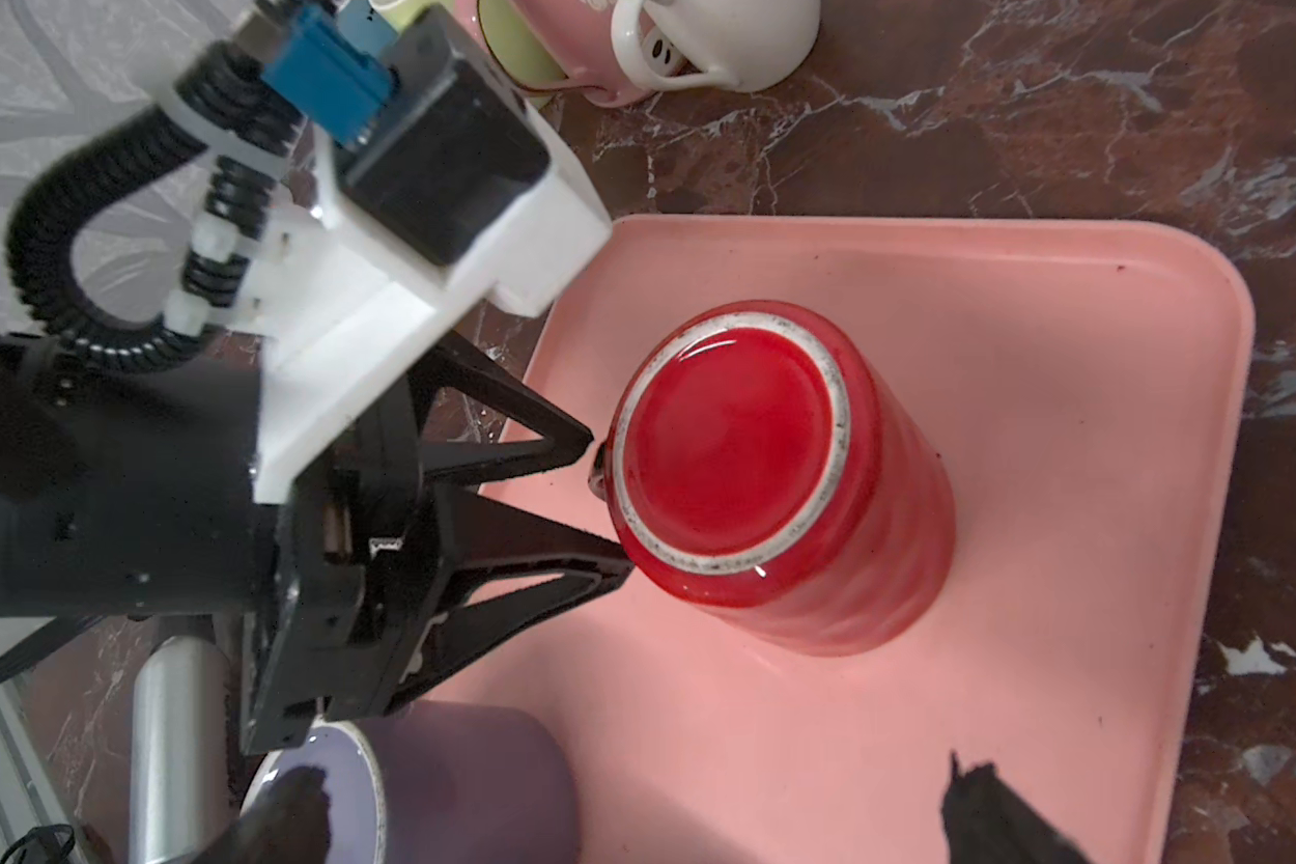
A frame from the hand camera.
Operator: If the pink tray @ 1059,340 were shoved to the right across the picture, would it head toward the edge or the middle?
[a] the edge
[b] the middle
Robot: [a]
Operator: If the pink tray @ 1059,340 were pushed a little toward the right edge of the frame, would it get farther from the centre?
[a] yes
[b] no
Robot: [a]
